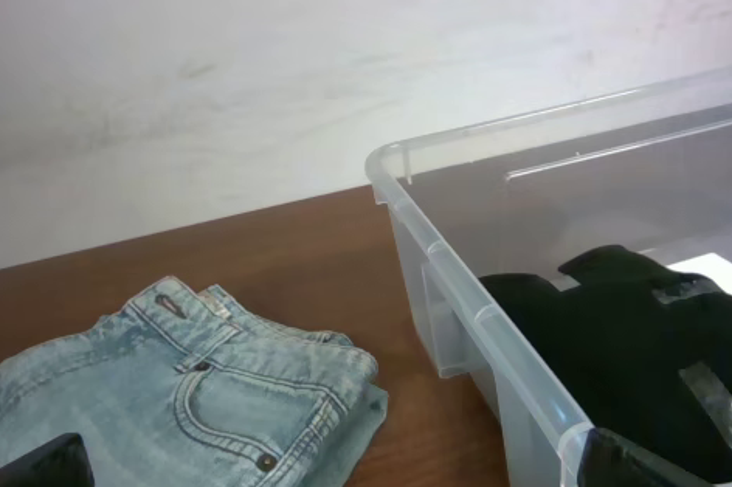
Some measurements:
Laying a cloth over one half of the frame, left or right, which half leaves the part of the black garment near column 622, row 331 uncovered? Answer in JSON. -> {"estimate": "left"}
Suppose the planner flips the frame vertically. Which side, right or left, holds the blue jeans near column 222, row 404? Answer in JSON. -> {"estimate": "left"}
